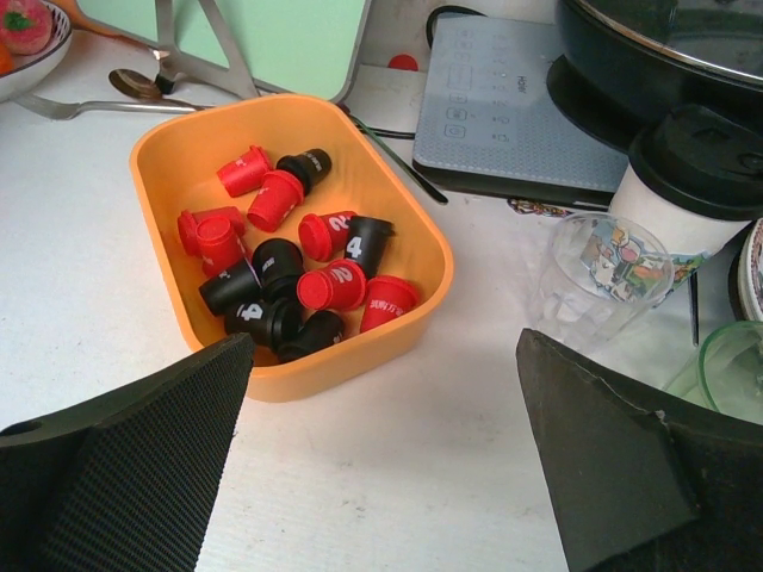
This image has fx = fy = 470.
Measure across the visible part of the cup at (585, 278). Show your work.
Actual size ≈ 6.6 cm
Edges: (540, 261), (653, 305)
Apparent size = √((653 − 540)² + (305 − 261)²) = 121 px
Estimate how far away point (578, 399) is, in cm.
10.2
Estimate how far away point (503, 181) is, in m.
0.369
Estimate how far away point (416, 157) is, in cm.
36.9
